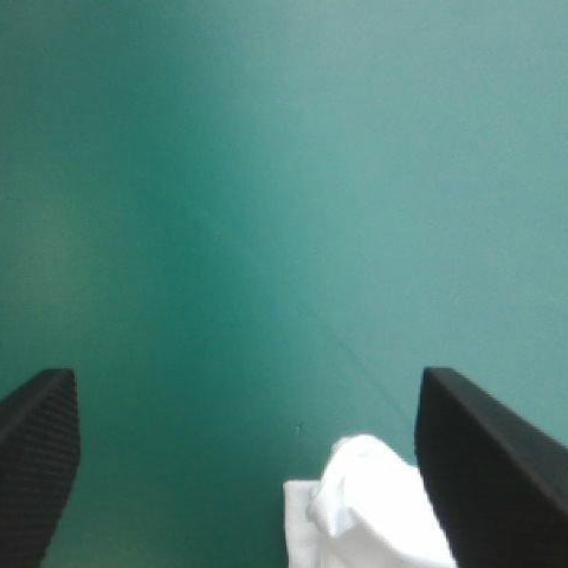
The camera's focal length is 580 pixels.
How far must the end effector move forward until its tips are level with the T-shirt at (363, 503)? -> 5.7 cm
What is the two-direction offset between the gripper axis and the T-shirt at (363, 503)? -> right 3.9 cm; down 7.9 cm
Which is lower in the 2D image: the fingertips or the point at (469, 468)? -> the point at (469, 468)
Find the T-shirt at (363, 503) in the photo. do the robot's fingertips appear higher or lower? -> higher
